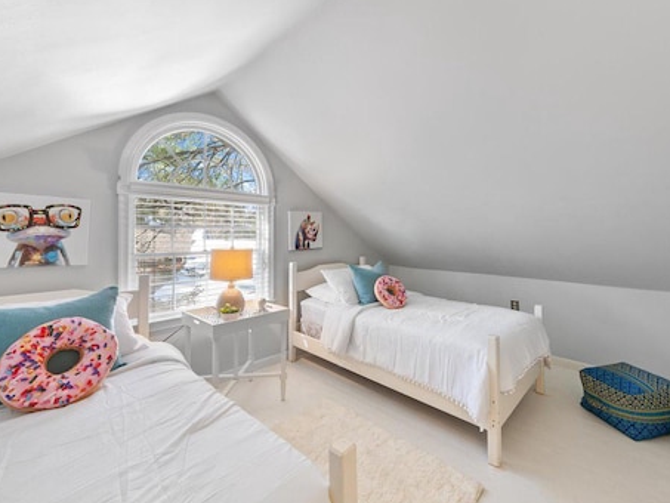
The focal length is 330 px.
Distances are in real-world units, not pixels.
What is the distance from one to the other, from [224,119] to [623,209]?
3.24m

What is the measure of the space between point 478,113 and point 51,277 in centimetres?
294

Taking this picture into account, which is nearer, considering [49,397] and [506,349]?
[49,397]

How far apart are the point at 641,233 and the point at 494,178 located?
1.09 m

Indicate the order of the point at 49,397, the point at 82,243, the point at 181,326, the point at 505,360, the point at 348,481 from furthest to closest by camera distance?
the point at 181,326 → the point at 82,243 → the point at 505,360 → the point at 49,397 → the point at 348,481

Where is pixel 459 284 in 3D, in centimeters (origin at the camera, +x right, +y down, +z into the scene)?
(154, 39, 396)

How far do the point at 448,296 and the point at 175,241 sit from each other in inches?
120

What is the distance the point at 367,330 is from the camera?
269 centimetres

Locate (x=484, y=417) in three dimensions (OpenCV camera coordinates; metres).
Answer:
(0.89, 0.97, 1.94)

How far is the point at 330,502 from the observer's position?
98 cm

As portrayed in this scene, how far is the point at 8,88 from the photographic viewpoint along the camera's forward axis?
1.22 m

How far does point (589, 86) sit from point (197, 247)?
9.91 ft

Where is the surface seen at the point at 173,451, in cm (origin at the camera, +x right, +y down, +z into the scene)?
(-48, 60, 112)

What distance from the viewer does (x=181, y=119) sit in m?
2.79

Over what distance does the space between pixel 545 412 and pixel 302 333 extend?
2.17m

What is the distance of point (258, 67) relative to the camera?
240 centimetres

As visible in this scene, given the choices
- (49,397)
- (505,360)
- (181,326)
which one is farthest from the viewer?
(181,326)

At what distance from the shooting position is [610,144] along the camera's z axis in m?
1.74

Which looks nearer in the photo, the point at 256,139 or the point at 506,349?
the point at 506,349

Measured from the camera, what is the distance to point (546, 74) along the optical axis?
160 cm

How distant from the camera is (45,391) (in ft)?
4.77

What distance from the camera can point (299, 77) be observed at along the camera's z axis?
236 centimetres

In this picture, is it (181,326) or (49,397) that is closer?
(49,397)
